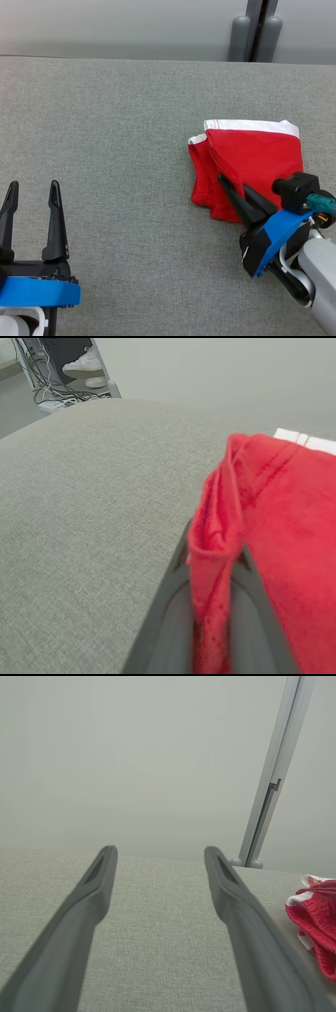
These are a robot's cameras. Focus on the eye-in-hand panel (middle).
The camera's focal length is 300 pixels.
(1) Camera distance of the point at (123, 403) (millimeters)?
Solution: 548 millimeters
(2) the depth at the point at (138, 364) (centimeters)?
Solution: 92.6 centimeters
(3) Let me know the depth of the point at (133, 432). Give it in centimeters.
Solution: 40.2 centimeters
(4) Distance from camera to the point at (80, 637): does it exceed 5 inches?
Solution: yes
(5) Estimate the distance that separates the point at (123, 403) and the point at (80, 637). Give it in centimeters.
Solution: 44.6 centimeters
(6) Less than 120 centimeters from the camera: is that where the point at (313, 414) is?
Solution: yes
